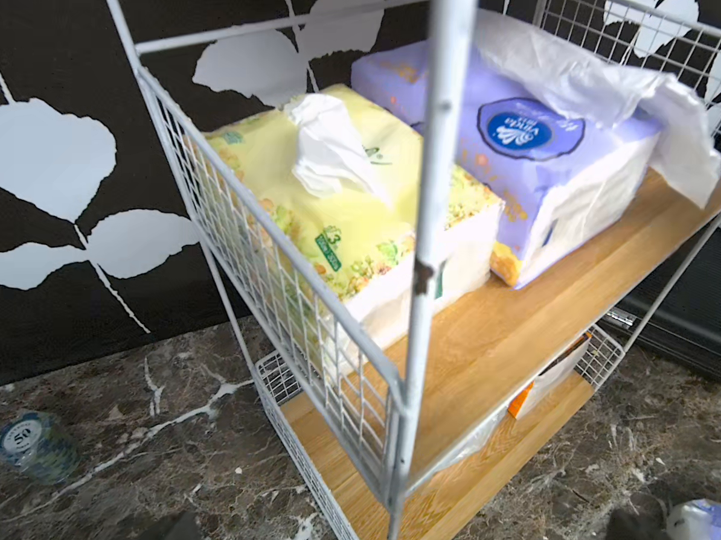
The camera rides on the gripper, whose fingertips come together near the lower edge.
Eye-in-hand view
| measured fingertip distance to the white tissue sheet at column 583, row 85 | 16 cm |
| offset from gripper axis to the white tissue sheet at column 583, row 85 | 7 cm to the right, then 9 cm up |
